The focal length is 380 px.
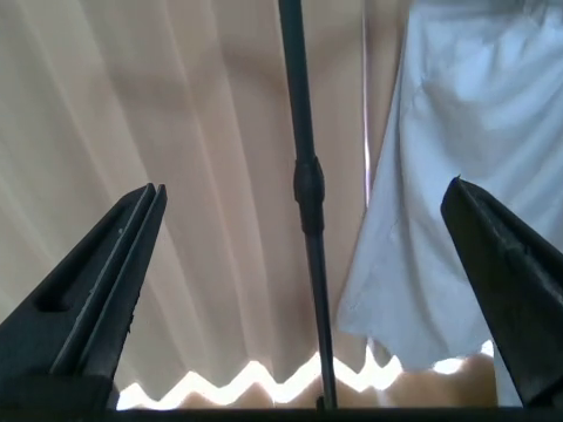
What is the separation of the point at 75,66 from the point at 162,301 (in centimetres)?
56.4

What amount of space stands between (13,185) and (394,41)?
66.7 centimetres

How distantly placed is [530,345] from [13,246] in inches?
34.80

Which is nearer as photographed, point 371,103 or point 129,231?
point 129,231

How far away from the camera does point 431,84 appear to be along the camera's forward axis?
1.570 ft

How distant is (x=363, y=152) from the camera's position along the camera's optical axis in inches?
26.63

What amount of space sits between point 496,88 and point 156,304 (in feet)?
2.731

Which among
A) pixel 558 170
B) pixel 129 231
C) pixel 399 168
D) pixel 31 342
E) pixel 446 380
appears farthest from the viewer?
pixel 446 380

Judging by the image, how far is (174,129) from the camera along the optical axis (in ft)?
2.098

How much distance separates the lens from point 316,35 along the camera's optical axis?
589 millimetres

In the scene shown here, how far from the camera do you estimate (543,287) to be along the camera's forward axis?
104mm

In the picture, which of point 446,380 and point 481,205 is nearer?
point 481,205

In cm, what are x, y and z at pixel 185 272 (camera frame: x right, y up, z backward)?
(-20.3, -12.9, -80.3)

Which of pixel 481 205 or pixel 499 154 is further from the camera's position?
pixel 499 154

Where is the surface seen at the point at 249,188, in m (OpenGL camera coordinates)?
(-0.059, 0.040, -0.678)

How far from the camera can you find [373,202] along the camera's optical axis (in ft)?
2.299

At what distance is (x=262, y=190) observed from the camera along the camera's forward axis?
70.3 cm

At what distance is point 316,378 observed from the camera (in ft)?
3.575

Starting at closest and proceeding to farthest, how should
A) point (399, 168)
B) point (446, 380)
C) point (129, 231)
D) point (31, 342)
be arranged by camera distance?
point (31, 342) < point (129, 231) < point (399, 168) < point (446, 380)

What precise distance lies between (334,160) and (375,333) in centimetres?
42.8

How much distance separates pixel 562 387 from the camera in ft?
0.325

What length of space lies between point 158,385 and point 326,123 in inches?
34.72

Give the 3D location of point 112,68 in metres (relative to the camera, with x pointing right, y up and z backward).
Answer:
(-0.246, 0.206, -0.550)
